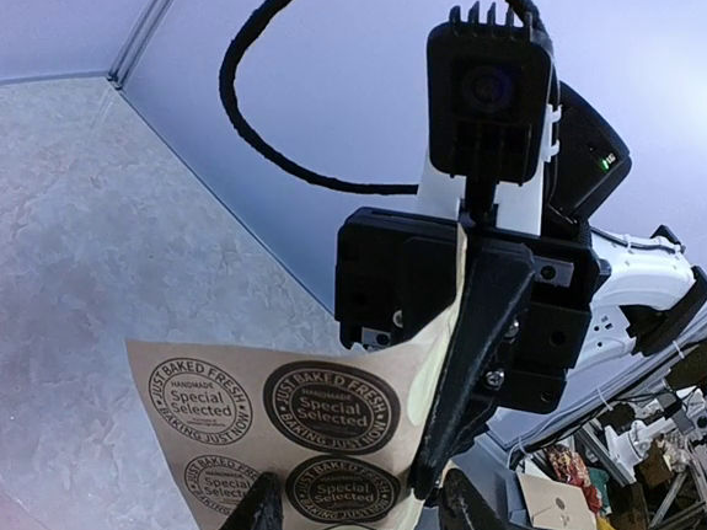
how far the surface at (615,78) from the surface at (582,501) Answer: 74.2 cm.
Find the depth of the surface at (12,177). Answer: 38.8 cm.
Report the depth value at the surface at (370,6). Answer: 54.7 cm.
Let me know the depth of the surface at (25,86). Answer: 47.7 cm.
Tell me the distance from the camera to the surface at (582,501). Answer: 67.5 cm.
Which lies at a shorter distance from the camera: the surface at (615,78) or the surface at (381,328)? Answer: The surface at (381,328).
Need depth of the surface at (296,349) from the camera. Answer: 55.0 cm.
